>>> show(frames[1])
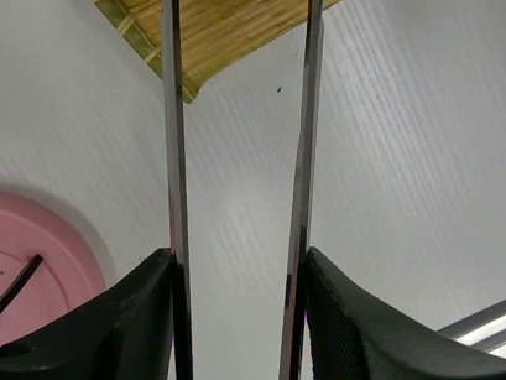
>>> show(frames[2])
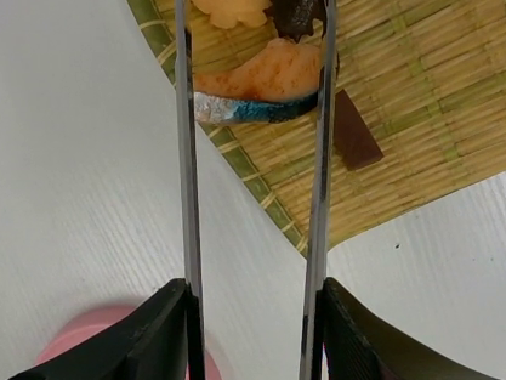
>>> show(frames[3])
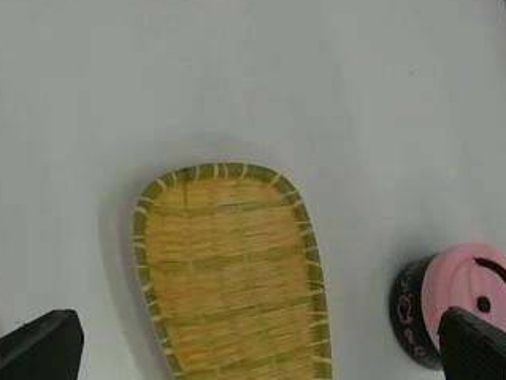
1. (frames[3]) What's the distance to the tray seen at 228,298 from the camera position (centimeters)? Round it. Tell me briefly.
52 cm, roughly.
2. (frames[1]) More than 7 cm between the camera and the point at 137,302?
yes
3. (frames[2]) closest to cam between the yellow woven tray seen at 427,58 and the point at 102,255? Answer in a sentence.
That's the yellow woven tray seen at 427,58.
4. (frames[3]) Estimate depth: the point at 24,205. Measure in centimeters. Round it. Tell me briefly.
Approximately 46 cm.
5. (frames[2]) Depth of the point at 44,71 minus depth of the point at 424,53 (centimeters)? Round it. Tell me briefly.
Close to 3 cm.
